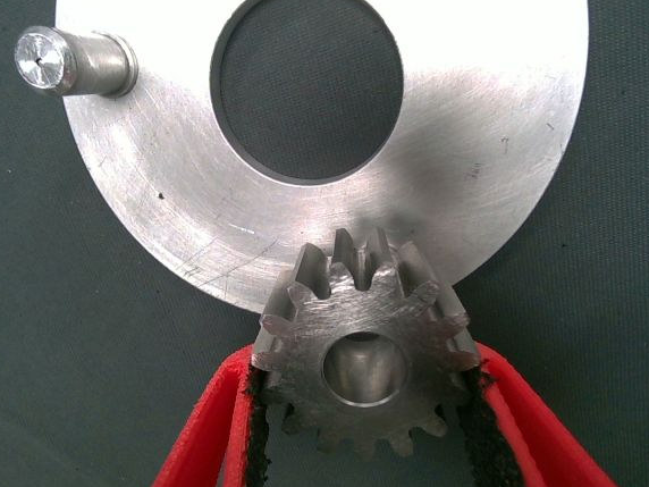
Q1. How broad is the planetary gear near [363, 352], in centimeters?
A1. 4.0 cm

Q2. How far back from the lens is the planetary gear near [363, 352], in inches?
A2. 3.4 in

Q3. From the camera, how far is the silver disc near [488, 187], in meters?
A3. 0.115 m

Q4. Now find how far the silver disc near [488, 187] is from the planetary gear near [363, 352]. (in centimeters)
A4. 5.9 cm

